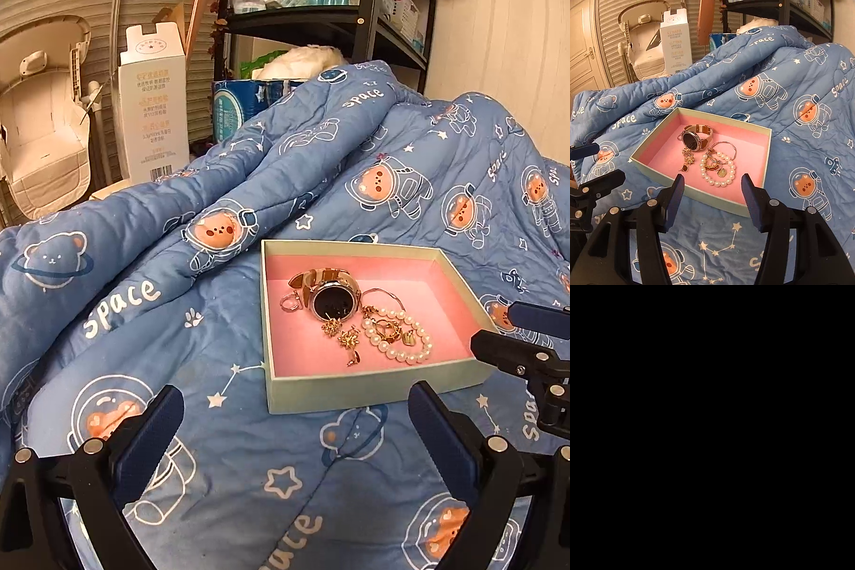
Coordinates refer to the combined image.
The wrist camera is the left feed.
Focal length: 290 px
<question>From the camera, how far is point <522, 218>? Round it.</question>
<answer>Around 37 centimetres.</answer>
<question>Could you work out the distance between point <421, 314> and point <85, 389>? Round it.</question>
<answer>My estimate is 31 centimetres.</answer>
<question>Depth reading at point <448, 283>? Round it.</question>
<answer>28 centimetres.</answer>
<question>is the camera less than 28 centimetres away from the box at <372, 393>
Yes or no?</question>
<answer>yes</answer>
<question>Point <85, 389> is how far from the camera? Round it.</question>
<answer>Close to 15 centimetres.</answer>
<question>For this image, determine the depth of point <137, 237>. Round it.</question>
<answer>Estimated at 22 centimetres.</answer>
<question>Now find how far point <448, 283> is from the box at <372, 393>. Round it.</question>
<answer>Roughly 17 centimetres in a straight line.</answer>
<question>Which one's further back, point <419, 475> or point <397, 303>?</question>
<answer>Point <397, 303>.</answer>
